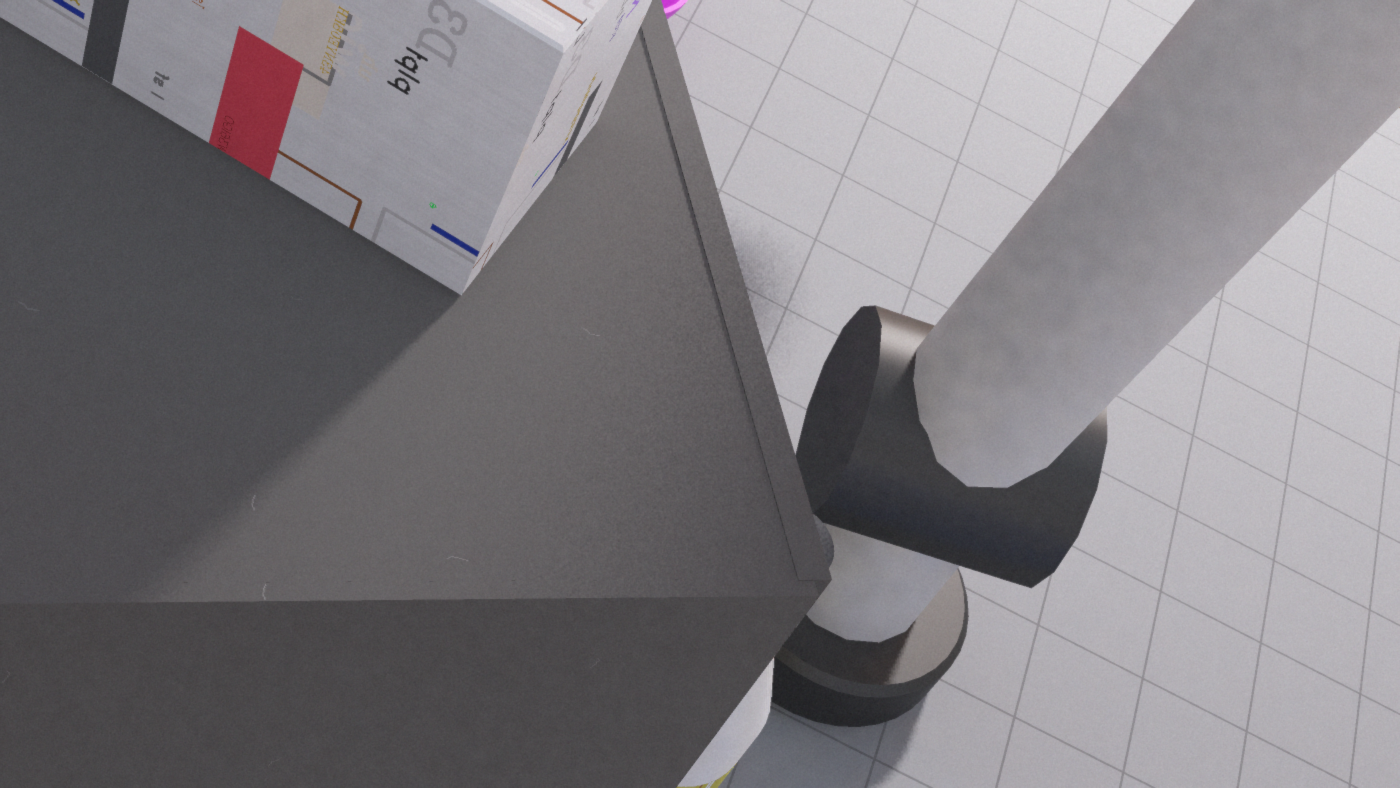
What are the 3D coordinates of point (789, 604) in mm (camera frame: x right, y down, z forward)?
(18, 43, 427)

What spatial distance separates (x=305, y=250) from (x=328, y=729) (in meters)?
0.098

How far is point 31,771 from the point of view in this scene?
41.4 cm

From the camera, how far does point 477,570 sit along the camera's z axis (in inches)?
15.78

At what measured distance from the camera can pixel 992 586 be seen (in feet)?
3.321

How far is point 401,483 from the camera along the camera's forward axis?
0.407m

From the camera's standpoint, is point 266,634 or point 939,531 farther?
point 939,531

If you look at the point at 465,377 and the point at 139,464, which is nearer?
the point at 139,464

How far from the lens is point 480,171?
415 millimetres

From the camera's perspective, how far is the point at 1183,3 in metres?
1.377

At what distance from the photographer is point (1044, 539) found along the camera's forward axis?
0.836 metres

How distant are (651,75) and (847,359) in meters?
0.372

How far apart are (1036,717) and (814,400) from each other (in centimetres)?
19.9

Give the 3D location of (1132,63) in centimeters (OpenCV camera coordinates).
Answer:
(27.1, -20.7, 131.5)

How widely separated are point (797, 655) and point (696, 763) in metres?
0.174

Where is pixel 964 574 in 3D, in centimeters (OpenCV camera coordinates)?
(12.7, 8.7, 101.0)

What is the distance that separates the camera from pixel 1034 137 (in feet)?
4.051

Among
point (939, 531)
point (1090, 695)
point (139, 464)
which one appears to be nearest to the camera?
point (139, 464)

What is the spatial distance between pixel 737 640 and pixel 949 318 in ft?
1.261

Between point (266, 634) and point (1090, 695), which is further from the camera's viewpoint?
point (1090, 695)

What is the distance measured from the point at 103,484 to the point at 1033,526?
0.511 m

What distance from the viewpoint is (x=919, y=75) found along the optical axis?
48.49 inches

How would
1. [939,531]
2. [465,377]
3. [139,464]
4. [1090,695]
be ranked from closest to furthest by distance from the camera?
1. [139,464]
2. [465,377]
3. [939,531]
4. [1090,695]
